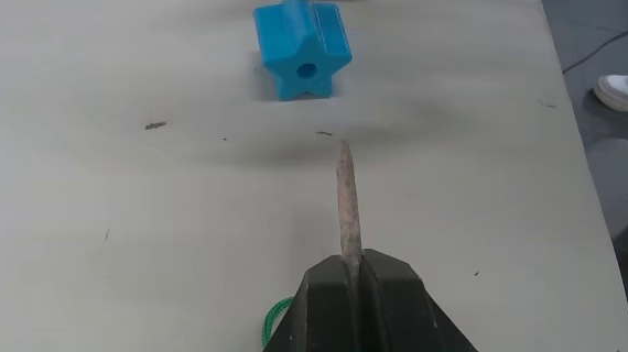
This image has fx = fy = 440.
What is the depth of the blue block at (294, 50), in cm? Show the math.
True size ≈ 3.1 cm
Edge pixels: (261, 60), (346, 35)
Size in the image = √((346 − 261)² + (60 − 35)²) = 89 px
Distance from the camera = focal length × true size ÷ size in the image = 440 × 3.1 ÷ 89 = 15.3 cm
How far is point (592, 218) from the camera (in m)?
0.146
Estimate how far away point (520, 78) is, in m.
0.177
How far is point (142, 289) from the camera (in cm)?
11.8
